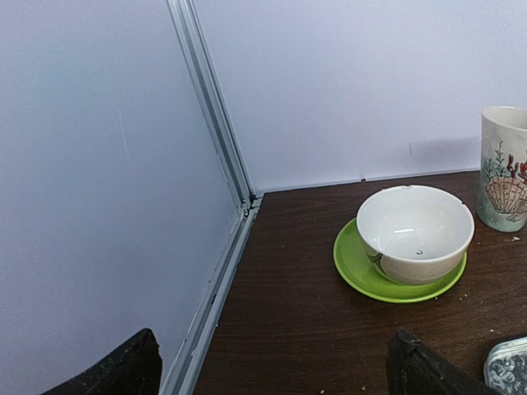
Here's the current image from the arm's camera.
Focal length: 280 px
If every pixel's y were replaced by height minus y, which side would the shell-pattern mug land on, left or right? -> right
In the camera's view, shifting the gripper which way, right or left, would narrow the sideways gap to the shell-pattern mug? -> right
